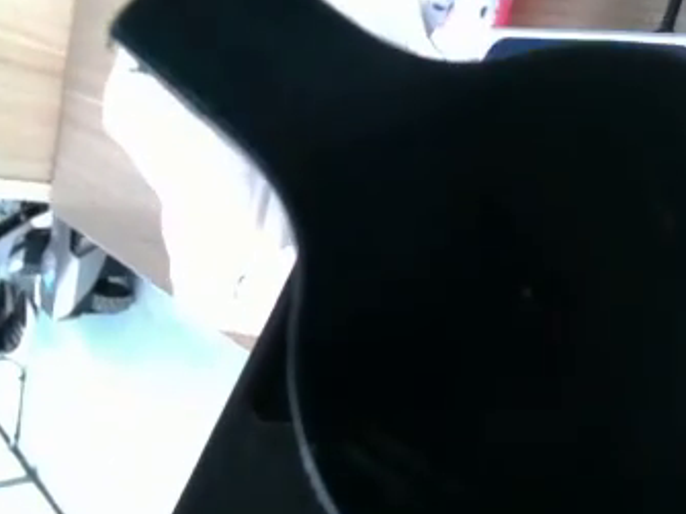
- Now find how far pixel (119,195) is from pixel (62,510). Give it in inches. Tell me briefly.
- Just about 89.9 inches.
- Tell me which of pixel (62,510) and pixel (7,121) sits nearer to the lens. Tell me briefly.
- Pixel (7,121) is in front.
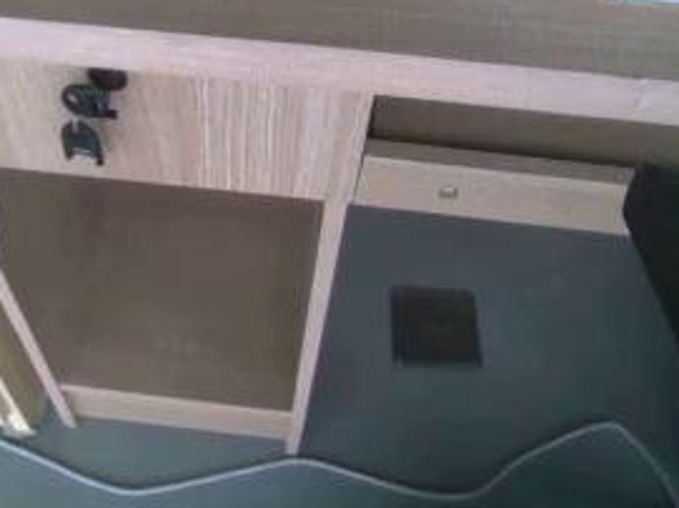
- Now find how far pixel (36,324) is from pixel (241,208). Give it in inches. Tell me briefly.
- Just about 13.1 inches.
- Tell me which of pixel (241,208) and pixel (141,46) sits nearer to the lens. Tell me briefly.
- Pixel (141,46) is in front.
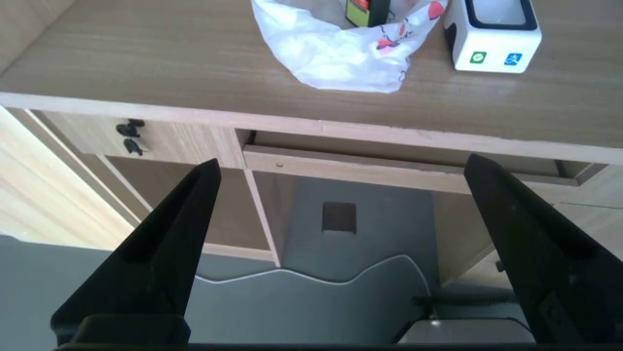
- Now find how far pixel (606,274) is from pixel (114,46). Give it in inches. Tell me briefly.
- Just about 22.9 inches.
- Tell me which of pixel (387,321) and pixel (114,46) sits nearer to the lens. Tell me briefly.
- Pixel (114,46) is in front.
